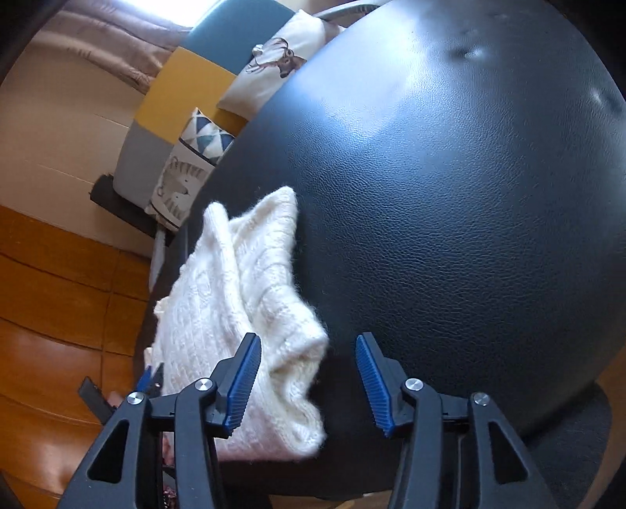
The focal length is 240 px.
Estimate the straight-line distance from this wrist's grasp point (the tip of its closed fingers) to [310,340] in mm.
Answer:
0

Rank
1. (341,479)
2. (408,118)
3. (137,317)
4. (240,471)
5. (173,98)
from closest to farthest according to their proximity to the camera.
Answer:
(341,479)
(408,118)
(240,471)
(173,98)
(137,317)

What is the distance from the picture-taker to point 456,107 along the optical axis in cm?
11.4

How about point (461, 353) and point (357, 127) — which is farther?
point (357, 127)

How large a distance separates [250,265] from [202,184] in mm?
788

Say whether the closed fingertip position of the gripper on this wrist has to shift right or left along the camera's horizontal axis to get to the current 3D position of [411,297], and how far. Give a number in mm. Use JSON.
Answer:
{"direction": "right", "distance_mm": 51}

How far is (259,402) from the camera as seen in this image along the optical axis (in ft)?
0.410

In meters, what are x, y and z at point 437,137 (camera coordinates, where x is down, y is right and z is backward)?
(-0.088, 0.083, -0.122)

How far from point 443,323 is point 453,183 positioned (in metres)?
0.076

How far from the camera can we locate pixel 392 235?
0.133m

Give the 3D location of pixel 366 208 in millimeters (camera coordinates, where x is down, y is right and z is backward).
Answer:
(-43, 37, -151)

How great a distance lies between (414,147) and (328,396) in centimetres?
16.9

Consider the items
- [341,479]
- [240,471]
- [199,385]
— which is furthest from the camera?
[240,471]

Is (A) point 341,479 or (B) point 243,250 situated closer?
(A) point 341,479

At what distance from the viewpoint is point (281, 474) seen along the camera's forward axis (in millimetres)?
136

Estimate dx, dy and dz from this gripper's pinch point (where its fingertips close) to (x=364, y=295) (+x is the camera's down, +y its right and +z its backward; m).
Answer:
(-0.024, 0.031, -0.007)

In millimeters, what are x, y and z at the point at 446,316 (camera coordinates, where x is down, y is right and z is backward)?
(20, 65, -99)

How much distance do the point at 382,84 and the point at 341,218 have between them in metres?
0.150

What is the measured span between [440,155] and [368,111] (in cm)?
9.5

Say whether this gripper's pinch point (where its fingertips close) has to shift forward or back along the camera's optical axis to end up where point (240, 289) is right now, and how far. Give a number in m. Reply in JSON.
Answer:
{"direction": "forward", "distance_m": 0.054}

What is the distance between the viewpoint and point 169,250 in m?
0.562

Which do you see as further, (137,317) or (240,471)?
(137,317)

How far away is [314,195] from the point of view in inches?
7.55

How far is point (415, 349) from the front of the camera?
0.106 meters

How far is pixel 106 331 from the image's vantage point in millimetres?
906

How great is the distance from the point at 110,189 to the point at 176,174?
511 millimetres

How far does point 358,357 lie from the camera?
107mm
